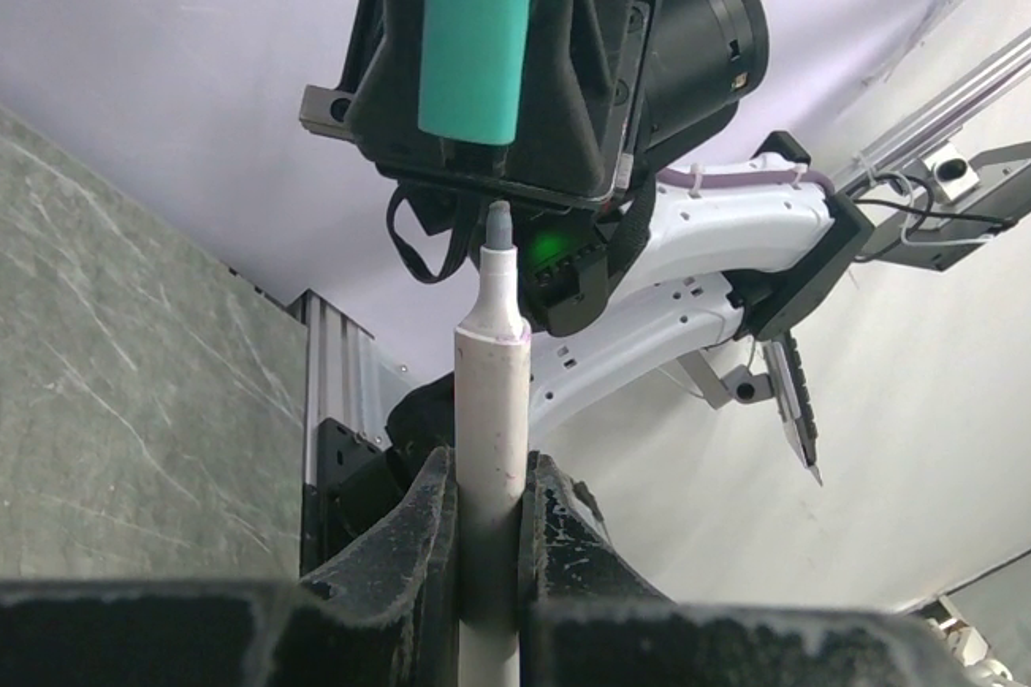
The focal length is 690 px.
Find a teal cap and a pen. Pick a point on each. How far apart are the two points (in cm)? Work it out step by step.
Teal cap: at (475, 72), depth ≈ 8.4 cm
Pen: at (494, 428), depth ≈ 11.0 cm
Offset across the image ≈ 4.5 cm
Depth offset = 11.0 - 8.4 = 2.6 cm
Distance = sqrt(offset across the image^2 + depth offset^2) = sqrt(4.5^2 + 2.6^2) = 5.2 cm
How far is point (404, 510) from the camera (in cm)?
10.5
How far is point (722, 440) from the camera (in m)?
1.37
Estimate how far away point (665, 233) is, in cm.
33.9
